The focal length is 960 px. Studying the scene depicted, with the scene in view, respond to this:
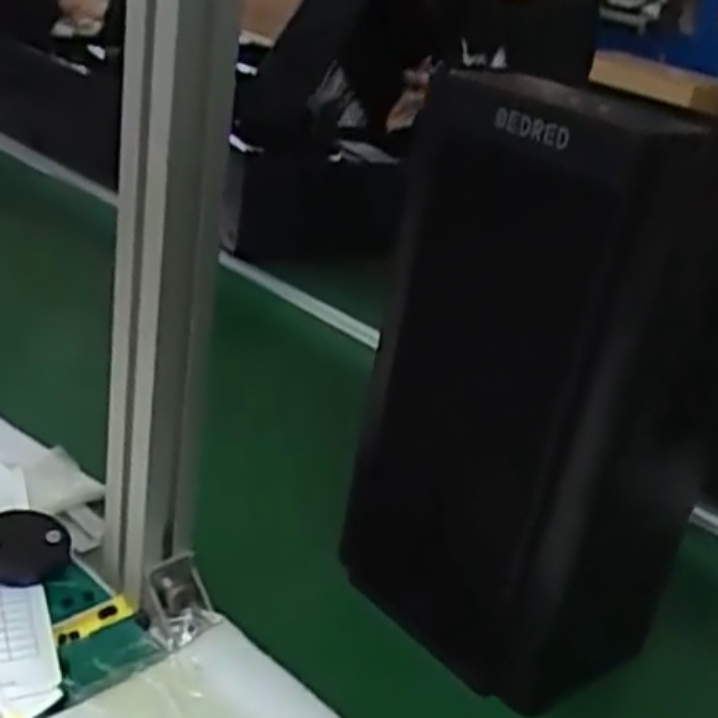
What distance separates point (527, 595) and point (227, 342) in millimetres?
746

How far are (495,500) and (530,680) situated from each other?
138 millimetres

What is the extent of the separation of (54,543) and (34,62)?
43.58 inches

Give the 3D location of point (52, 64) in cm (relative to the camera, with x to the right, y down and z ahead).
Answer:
(-48.5, -46.6, 155.5)

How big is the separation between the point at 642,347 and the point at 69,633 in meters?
0.380

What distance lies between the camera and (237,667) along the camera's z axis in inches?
21.68

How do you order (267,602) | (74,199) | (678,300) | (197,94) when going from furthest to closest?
(74,199) > (267,602) > (678,300) > (197,94)

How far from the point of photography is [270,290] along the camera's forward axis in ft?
3.801

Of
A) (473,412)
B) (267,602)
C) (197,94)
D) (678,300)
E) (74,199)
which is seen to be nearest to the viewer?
(197,94)

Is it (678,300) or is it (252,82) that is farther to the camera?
(252,82)

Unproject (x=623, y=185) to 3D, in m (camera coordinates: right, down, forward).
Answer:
(0.125, -0.082, 0.456)

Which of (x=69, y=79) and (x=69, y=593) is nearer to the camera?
(x=69, y=593)

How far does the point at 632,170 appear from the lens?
0.450 m

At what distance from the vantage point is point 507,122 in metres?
0.499

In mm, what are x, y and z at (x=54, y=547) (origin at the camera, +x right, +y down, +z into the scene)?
(-201, 124, 635)

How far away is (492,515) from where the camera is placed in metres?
0.590

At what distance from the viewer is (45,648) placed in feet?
1.856

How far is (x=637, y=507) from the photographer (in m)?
0.582

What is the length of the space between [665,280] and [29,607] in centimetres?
42.5

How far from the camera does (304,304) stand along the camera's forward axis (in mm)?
1150

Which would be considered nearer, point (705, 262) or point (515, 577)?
point (705, 262)

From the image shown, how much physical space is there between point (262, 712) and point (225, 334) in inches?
30.14

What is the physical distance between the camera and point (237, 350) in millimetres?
1269
